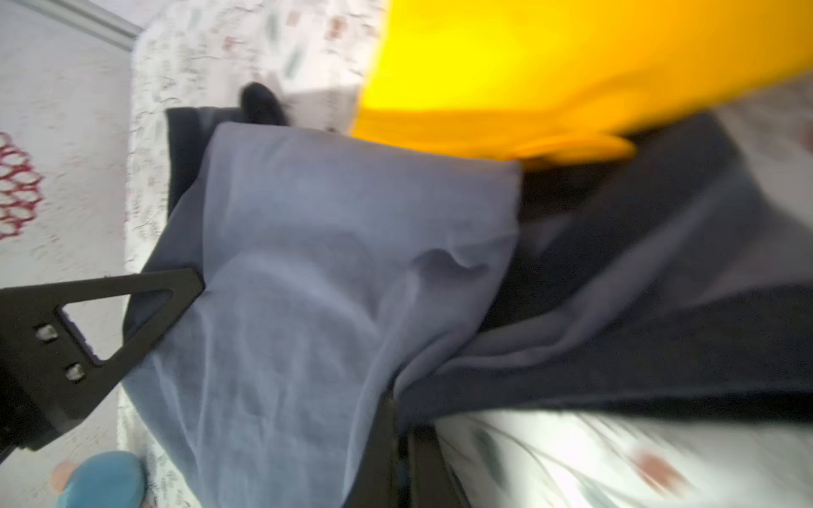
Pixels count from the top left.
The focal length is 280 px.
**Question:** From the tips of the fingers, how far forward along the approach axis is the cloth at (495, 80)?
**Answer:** 6.1 centimetres.

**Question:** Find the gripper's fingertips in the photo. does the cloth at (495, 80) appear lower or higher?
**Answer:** Higher.

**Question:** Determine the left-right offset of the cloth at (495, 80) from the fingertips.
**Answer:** 3.4 centimetres right.

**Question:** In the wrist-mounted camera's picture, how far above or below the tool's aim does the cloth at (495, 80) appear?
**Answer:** 9.3 centimetres up.

